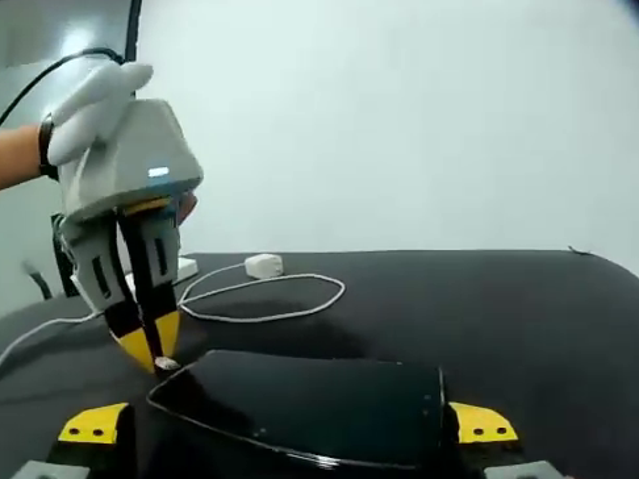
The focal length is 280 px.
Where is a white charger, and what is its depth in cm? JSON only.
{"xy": [263, 267], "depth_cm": 42.2}
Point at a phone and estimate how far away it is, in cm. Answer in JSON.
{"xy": [293, 425], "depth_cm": 11.4}
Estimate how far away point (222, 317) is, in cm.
27.7
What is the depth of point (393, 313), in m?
0.230
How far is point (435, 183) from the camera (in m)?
0.406
